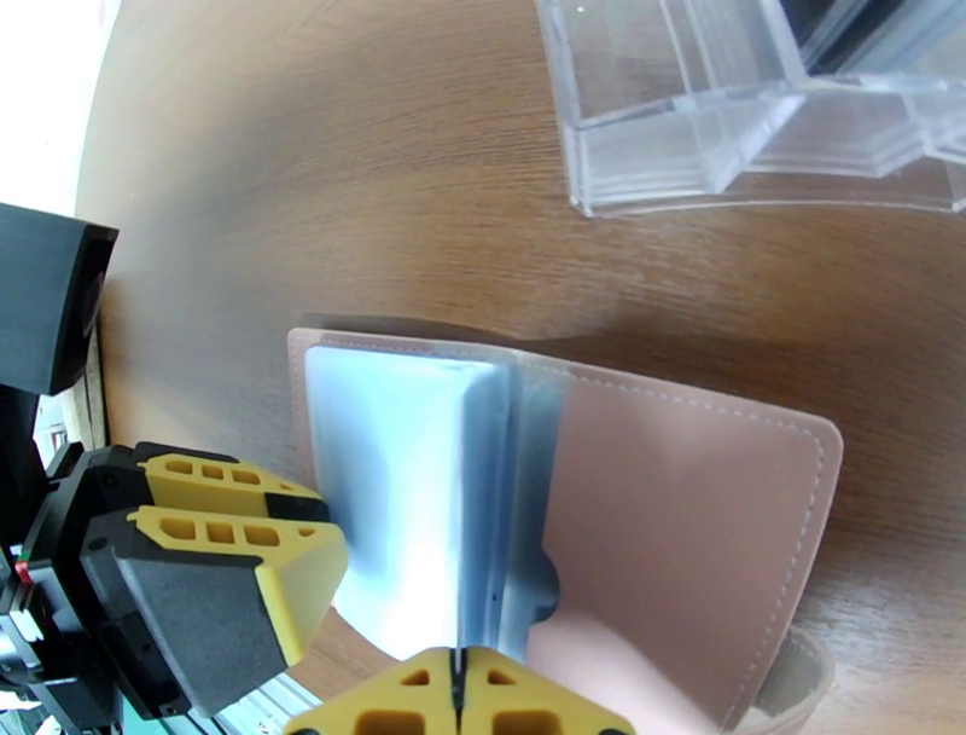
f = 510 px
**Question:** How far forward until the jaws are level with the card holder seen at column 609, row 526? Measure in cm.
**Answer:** 2.1 cm

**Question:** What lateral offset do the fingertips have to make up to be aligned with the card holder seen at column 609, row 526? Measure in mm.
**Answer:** Right by 26 mm

